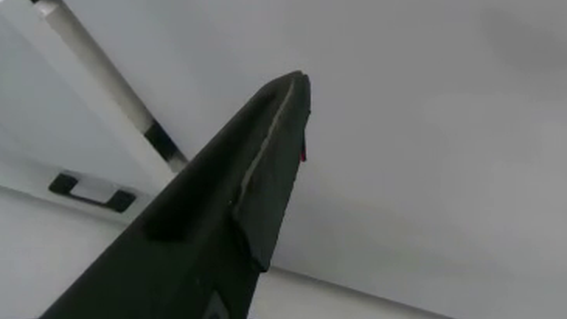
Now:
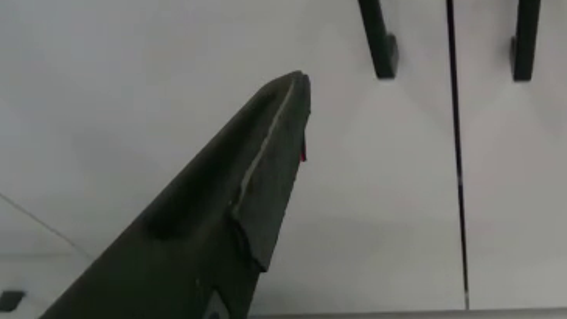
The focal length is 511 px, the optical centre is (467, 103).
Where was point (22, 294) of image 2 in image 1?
[133, 198]
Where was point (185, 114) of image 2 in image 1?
[384, 29]
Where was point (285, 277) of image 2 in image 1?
[400, 253]
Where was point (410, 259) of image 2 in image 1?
[554, 272]
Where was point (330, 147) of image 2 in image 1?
[538, 112]
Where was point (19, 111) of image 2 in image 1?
out of view
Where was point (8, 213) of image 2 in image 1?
[152, 108]
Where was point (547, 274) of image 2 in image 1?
out of view
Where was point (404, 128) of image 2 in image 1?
out of view
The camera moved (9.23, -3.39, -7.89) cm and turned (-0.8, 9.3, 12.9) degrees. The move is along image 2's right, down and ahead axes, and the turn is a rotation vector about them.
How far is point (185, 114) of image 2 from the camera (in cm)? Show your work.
Same point in image 1: (384, 29)
Lens distortion: small
Without the rotation = (384, 29) rotated by (0.8, -9.3, -12.9) degrees = (280, 49)
Parallax in x = 280 - 185 = 95 px
Pixels from centre = 280 - 467 = -187 px
Depth = (focal length * move right - pixels from centre * move ahead) / parallax = (511 * 9.23 - (-187) * (-7.89)) / 95 = (4716.53 - 1475.43) / 95 = 3241.1 / 95 = 34.1 cm
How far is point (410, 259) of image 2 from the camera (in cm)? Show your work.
Same point in image 1: (554, 272)
Lens distortion: small
Without the rotation = (554, 272) rotated by (0.8, -9.3, -12.9) degrees = (504, 247)
Parallax in x = 504 - 410 = 94 px
Pixels from centre = 504 - 467 = 37 px
Depth = (focal length * move right - pixels from centre * move ahead) / parallax = (511 * 9.23 - 37 * (-7.89)) / 94 = (4716.53 - (-291.93)) / 94 = 5008.46 / 94 = 53.3 cm
